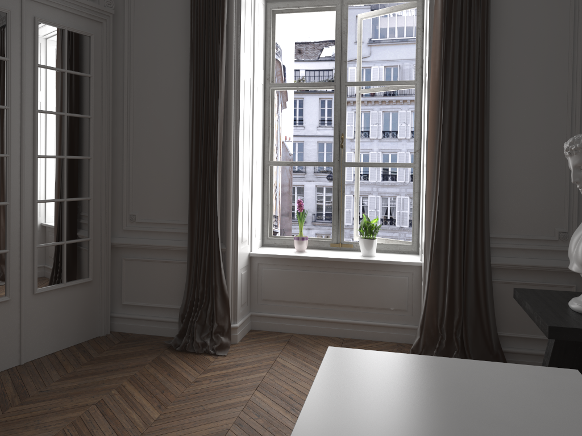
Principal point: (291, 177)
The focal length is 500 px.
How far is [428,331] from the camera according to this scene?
3.67 meters

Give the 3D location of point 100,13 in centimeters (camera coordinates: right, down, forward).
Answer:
(-157, -135, 415)

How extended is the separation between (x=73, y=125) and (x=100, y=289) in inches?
54.5

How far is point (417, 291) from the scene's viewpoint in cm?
416

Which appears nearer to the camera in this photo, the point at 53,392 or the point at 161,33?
the point at 53,392

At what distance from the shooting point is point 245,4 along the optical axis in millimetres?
4194

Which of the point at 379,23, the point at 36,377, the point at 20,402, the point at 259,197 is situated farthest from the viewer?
the point at 379,23

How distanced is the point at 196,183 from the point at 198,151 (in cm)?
26

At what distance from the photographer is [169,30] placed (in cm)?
424

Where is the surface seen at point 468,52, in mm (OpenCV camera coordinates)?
(1283, -905, 3641)

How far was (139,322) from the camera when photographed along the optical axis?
4.31 m

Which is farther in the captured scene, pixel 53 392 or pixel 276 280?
pixel 276 280

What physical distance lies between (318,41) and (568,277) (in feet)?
16.5

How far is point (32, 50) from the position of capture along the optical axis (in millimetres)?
3643

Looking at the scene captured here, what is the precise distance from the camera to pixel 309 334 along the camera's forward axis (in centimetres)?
435

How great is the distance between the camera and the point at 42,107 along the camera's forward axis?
147 inches

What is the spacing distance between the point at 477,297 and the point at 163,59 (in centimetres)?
312

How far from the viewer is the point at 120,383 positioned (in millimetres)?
3335

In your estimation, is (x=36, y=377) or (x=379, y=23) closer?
(x=36, y=377)

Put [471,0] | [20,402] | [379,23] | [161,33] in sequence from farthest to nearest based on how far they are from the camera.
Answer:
1. [379,23]
2. [161,33]
3. [471,0]
4. [20,402]

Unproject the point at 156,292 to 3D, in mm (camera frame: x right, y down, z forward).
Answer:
(-1149, 988, 4296)

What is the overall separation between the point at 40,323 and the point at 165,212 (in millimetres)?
1242

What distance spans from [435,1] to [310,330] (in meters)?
2.84
